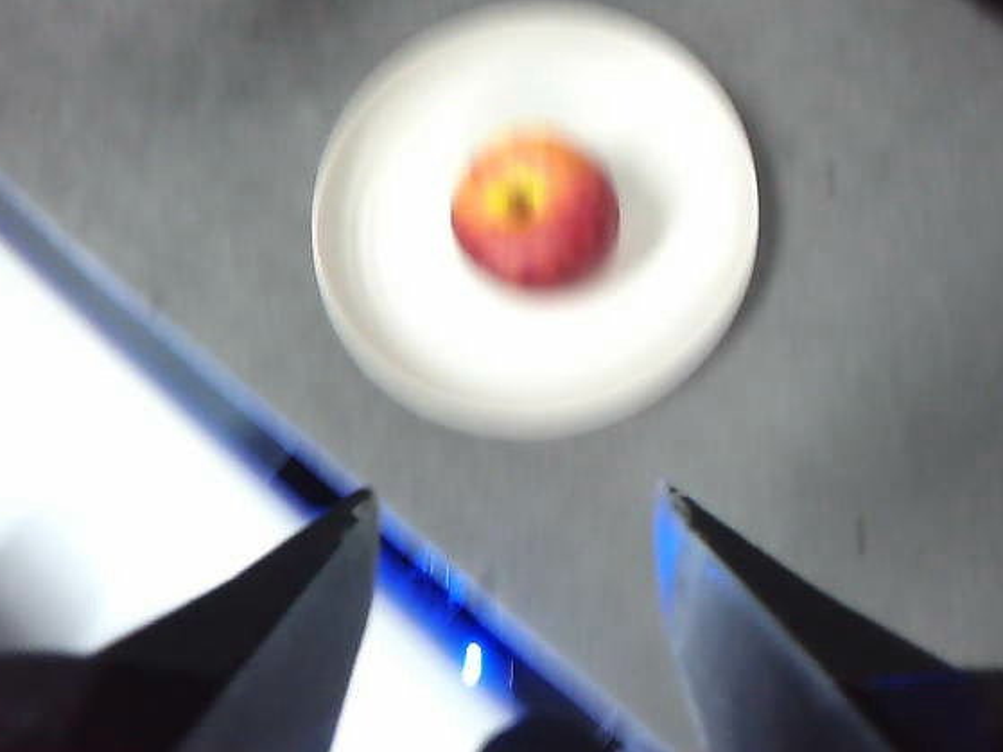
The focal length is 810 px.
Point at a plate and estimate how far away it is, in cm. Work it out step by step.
Position in the image: (490, 358)
Edge pixels: (313, 219), (758, 219)
Size in pixels = 758 - 313 = 445 px
Real size: about 20.1 cm
Distance = focal length * real size / size in pixels = 810 * 20.1 / 445 = 36.6 cm
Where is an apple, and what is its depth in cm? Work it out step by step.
Position in the image: (535, 201)
Edge pixels: (477, 154), (592, 269)
Size in pixels = sqrt((592 - 477)^2 + (269 - 154)^2) = 163 px
Real size: about 6.6 cm
Distance = focal length * real size / size in pixels = 810 * 6.6 / 163 = 32.8 cm
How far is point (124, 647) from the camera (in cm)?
8.0
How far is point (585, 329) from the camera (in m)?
0.368
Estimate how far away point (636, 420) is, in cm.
36.3
